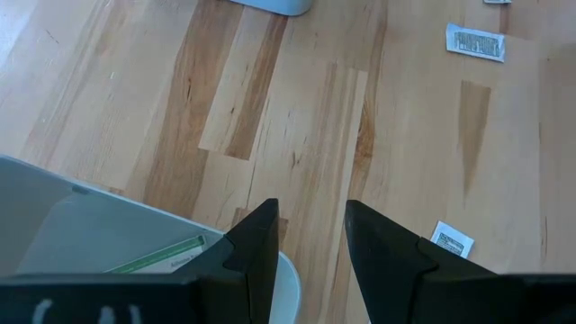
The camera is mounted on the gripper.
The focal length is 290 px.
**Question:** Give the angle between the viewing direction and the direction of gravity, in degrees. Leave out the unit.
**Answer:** 16

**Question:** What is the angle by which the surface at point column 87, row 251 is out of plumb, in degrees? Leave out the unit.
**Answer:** 89

